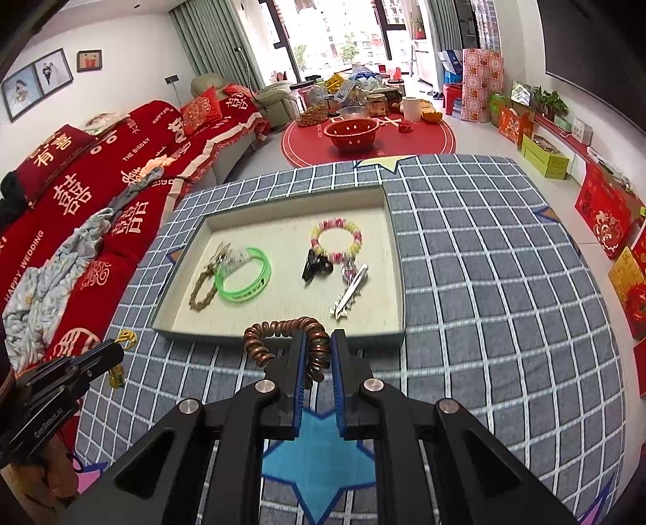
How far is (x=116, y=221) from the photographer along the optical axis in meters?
0.900

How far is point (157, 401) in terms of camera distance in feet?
0.752

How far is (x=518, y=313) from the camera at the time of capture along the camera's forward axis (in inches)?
7.48

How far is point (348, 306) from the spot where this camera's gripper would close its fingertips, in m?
0.122

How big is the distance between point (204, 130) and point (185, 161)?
0.588 meters

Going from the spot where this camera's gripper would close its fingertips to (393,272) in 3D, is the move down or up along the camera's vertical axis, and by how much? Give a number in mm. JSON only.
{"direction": "up", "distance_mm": 40}

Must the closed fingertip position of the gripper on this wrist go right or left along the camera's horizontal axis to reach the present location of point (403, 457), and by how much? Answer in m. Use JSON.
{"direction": "right", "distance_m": 0.020}

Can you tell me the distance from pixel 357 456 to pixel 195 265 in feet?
1.098

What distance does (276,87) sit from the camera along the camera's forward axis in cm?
206.8

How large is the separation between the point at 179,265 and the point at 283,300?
0.175m

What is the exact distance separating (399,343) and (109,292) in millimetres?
948

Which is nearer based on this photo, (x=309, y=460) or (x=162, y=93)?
(x=309, y=460)

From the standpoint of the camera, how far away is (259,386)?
7.4cm

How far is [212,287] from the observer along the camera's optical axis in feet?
1.011

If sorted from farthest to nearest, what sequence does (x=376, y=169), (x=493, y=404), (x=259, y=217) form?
1. (x=376, y=169)
2. (x=259, y=217)
3. (x=493, y=404)

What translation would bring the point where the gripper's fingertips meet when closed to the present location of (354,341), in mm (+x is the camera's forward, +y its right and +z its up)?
(73, 31, -18)

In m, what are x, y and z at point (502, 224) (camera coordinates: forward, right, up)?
(0.261, 0.251, 0.070)

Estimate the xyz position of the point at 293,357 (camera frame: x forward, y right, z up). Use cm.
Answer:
(9.6, -0.9, -3.3)

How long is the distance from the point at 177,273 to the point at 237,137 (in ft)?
5.578

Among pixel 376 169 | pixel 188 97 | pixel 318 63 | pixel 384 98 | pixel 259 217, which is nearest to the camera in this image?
pixel 259 217

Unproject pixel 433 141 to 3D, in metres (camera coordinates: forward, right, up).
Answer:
(0.668, 0.389, 0.444)

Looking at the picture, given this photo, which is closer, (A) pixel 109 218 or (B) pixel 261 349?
(B) pixel 261 349

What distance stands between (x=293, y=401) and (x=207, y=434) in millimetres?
30

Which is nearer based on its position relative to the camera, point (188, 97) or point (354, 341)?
point (354, 341)

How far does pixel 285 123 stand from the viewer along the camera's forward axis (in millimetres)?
2184

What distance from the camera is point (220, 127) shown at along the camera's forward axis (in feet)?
4.905

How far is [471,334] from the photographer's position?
0.643ft
